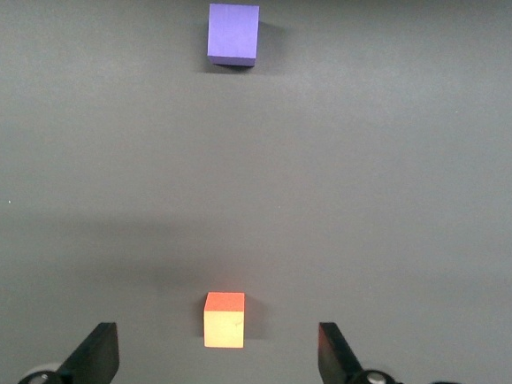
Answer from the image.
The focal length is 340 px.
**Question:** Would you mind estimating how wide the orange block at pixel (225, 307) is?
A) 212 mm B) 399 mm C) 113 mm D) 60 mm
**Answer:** D

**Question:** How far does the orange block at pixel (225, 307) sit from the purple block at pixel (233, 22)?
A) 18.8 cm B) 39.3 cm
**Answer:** B

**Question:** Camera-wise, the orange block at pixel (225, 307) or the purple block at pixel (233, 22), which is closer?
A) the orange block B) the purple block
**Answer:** B

